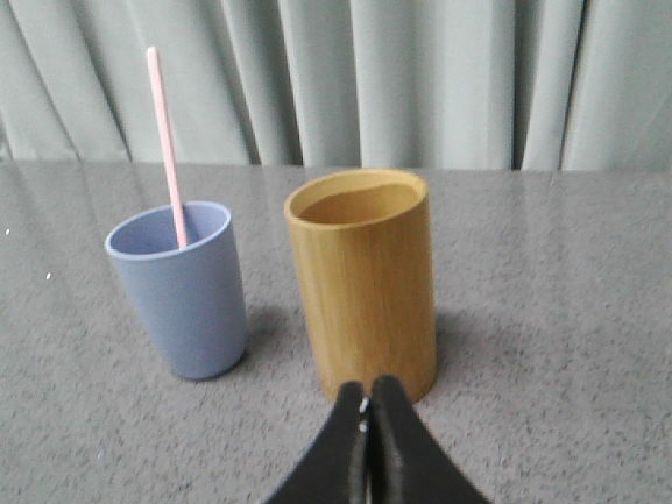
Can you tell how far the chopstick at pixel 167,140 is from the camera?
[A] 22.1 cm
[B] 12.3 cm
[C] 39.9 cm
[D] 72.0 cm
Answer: C
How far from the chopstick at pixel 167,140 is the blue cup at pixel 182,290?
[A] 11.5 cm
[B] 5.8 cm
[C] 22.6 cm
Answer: A
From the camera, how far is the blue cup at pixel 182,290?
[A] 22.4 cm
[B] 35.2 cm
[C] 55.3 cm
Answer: B
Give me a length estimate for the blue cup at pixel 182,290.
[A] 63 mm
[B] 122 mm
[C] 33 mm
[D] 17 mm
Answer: B
